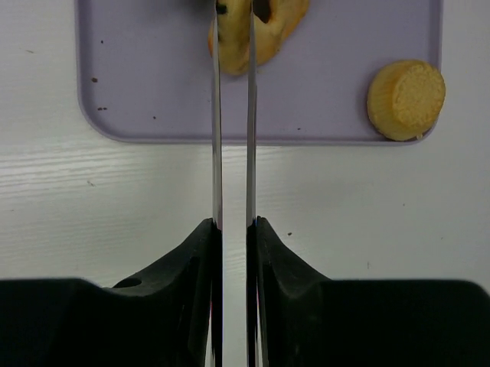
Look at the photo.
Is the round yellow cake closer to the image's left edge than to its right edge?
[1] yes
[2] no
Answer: [2] no
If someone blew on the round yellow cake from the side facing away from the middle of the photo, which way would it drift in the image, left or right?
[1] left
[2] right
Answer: [1] left
